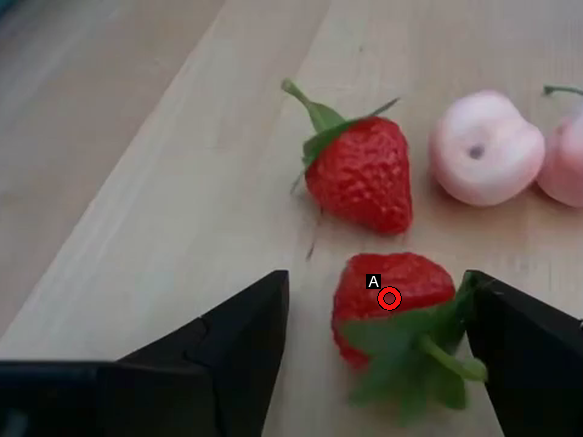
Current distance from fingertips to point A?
approx. 2.0 centimetres

